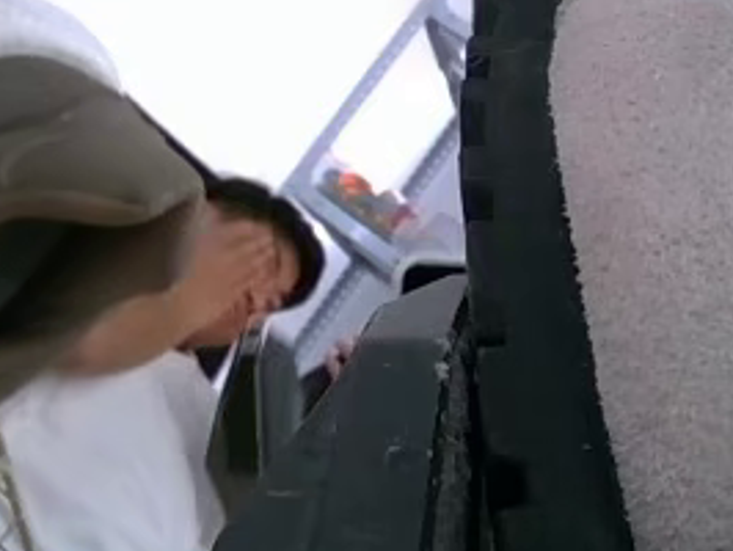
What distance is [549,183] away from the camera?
9.0 centimetres

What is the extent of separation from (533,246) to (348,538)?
0.03 meters

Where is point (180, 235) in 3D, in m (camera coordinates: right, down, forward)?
(-0.050, -0.011, 0.307)

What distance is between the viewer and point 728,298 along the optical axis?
0.253ft

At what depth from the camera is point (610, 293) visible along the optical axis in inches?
3.20

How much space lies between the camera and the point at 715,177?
82mm

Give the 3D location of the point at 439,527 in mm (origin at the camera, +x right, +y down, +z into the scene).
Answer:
(5, 15, 66)

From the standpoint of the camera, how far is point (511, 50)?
10.6cm

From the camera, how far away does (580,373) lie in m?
0.08

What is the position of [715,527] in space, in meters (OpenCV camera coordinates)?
(0.024, 0.017, 0.072)

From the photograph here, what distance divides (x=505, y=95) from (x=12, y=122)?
0.688 ft

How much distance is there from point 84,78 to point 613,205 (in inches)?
9.45

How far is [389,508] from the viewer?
0.07 meters

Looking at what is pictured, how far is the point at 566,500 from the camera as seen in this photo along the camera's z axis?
0.245ft

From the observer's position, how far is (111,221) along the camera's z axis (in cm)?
29.7
